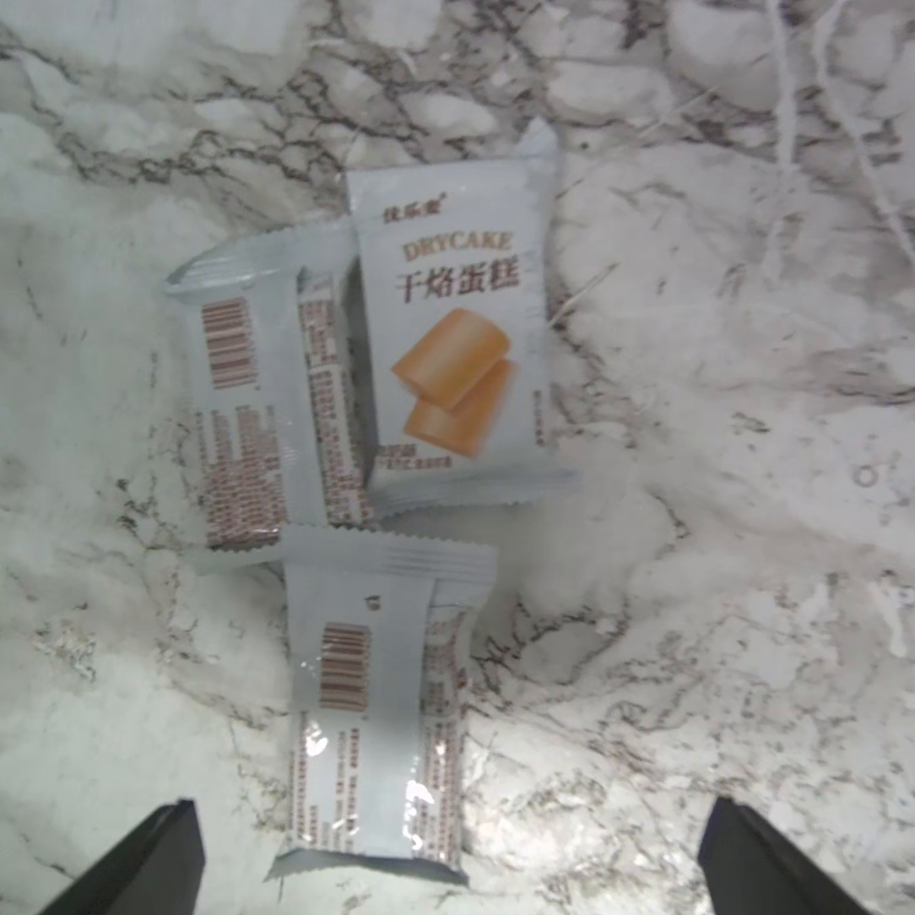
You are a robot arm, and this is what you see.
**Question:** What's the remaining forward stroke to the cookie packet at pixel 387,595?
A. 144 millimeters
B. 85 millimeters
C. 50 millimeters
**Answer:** C

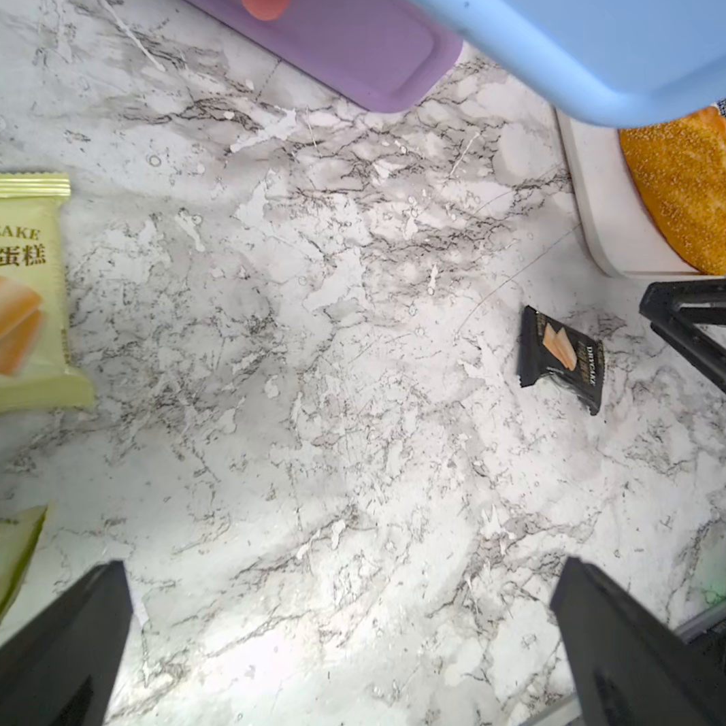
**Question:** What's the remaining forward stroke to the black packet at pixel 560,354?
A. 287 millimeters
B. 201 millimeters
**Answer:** B

